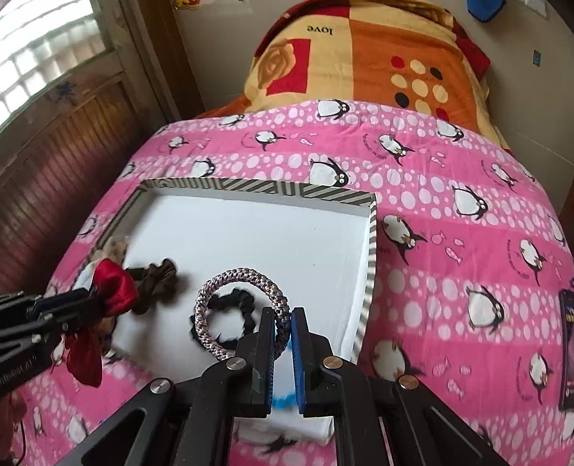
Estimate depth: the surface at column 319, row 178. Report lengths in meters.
Around 0.303 meters.

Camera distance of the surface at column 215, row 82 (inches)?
Around 25.6 inches.

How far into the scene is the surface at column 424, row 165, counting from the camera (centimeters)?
Around 28.3 centimeters.

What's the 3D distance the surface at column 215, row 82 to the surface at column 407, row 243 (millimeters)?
Around 732 millimeters.

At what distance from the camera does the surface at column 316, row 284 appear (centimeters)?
Around 22.2 centimeters.

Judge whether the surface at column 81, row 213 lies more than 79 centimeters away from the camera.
No.

